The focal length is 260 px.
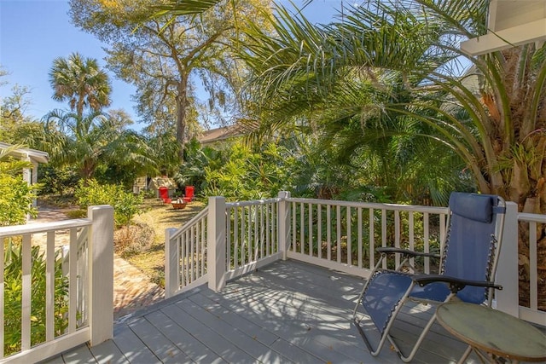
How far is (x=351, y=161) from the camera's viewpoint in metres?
4.64

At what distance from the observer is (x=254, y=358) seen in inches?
78.2

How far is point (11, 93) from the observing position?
56.4 ft

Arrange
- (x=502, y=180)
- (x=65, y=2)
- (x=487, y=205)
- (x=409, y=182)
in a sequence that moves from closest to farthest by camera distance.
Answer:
(x=487, y=205) → (x=502, y=180) → (x=409, y=182) → (x=65, y=2)

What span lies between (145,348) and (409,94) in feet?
13.0

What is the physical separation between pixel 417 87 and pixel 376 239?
273cm

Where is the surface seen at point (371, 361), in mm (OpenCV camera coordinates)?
(723, 1315, 1940)

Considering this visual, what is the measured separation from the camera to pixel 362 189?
15.1 feet

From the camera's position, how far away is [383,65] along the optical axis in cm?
256

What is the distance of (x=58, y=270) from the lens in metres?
2.63

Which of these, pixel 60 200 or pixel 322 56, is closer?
pixel 322 56

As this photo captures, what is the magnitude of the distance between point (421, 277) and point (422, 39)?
2.24 m

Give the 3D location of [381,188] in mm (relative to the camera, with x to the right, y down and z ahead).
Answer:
(1882, 118, 4574)

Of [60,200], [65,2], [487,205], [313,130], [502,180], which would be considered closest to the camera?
[487,205]

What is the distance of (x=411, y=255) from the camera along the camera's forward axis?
2.53 meters

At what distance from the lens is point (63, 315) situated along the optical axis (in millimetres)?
2617

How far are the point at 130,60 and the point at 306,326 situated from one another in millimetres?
17599

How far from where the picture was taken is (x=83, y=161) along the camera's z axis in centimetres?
1302

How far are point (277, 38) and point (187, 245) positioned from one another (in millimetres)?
2821

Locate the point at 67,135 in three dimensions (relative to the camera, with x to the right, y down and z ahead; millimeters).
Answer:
(-10103, -2268, 13016)

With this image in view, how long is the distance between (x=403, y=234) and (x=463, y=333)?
3.87 meters

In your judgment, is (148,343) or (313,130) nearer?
(148,343)

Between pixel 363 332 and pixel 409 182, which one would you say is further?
pixel 409 182
